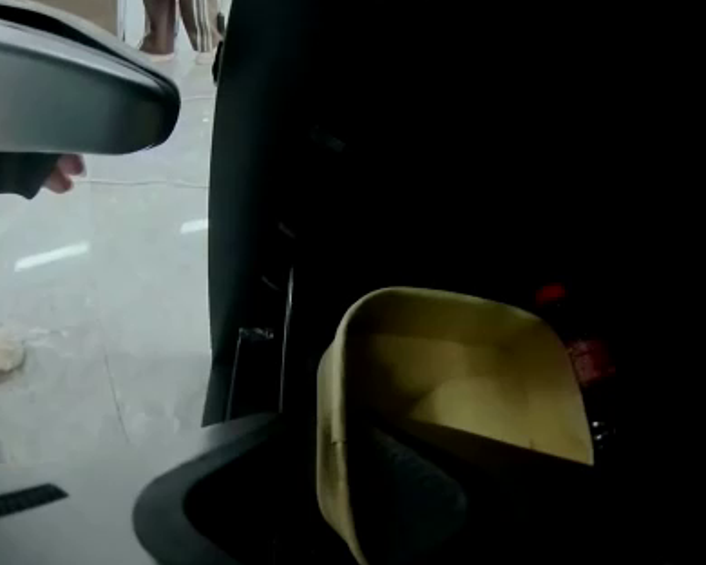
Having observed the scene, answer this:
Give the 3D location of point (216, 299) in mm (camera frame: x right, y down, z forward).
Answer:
(-136, 17, 252)

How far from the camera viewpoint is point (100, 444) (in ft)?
1.075

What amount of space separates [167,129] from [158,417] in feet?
1.774

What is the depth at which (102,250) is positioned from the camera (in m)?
0.504

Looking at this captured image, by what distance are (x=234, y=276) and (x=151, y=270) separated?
1.622 feet

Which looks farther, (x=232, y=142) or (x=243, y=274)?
(x=243, y=274)

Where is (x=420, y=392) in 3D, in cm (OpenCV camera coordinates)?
(3.7, 5.9, 14.0)

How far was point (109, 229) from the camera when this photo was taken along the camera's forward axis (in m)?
0.537

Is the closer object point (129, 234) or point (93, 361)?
point (93, 361)

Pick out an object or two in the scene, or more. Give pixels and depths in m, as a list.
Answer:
- yellow container (471, 388): 0.146 m

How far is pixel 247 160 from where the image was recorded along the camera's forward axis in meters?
0.129

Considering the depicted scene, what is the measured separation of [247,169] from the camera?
13.3cm

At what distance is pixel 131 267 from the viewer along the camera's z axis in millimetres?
522

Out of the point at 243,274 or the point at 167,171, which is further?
the point at 167,171

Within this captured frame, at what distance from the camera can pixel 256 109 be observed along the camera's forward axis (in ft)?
0.352

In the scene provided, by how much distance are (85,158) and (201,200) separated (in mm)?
443

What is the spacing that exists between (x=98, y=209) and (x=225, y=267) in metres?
0.691

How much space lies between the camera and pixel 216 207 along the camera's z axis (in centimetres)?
15.5
